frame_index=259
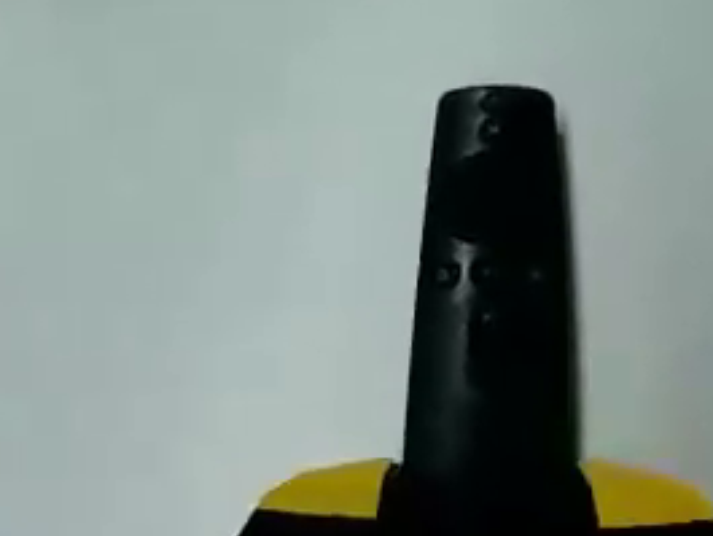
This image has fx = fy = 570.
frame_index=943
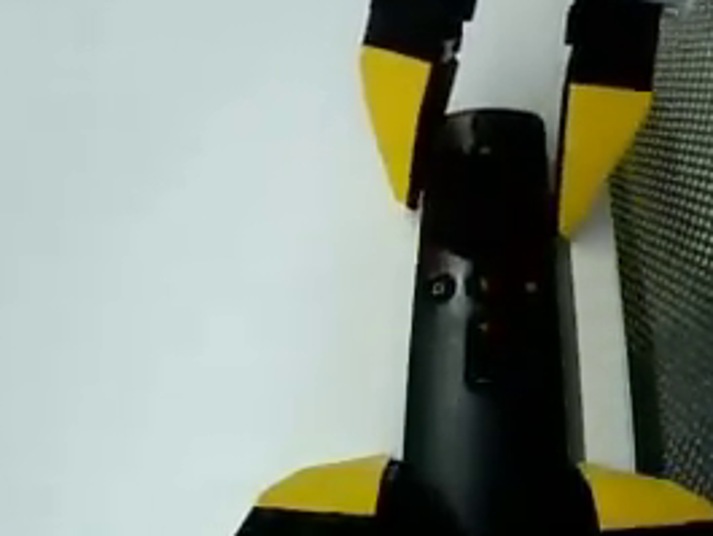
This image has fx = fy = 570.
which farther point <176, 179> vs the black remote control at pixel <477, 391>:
point <176, 179>
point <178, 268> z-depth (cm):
18
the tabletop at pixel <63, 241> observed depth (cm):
19
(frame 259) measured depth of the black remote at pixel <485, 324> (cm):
12
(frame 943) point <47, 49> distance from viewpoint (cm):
27
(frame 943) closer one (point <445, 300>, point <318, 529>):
point <318, 529>
